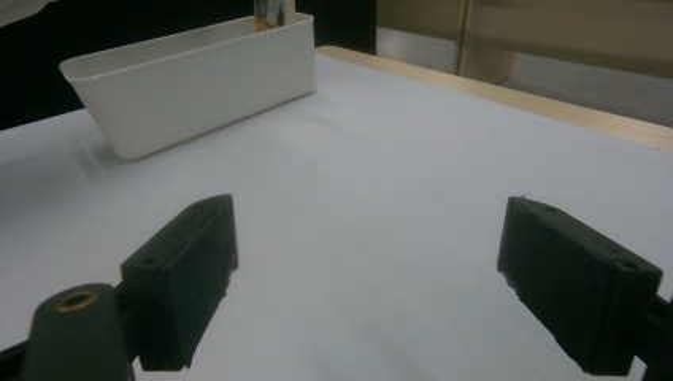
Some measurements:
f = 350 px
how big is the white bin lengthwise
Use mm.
256
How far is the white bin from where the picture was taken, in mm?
353
